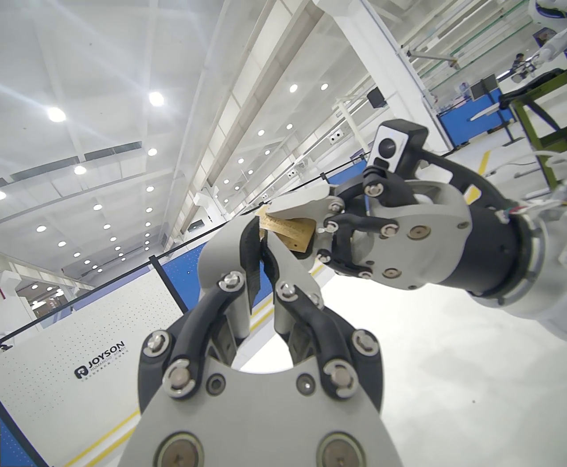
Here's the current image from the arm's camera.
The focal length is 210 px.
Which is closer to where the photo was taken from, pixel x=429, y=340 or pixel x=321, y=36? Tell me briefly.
pixel x=429, y=340
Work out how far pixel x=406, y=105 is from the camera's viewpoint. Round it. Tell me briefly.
5.3 meters from the camera.
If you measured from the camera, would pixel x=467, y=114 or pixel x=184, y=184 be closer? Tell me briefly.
Closer: pixel x=467, y=114
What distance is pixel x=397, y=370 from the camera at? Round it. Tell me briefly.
0.3 meters.
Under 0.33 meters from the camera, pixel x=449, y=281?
Yes
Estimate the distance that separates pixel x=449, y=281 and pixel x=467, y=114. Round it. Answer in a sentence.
It's about 6.9 meters.
